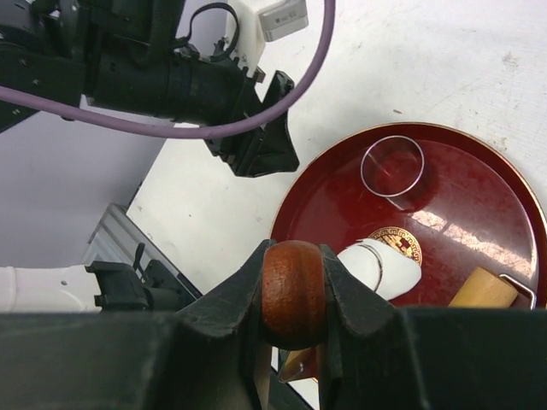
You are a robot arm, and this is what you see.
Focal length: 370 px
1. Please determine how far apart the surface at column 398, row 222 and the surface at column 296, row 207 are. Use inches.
about 5.4 in
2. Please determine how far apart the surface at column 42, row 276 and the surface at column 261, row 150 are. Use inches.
about 10.6 in
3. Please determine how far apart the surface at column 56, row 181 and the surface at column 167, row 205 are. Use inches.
about 7.7 in
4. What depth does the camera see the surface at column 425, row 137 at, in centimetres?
about 40.7 cm
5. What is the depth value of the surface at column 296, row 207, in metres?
about 0.486 m
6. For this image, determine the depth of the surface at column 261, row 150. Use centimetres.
about 35.5 cm
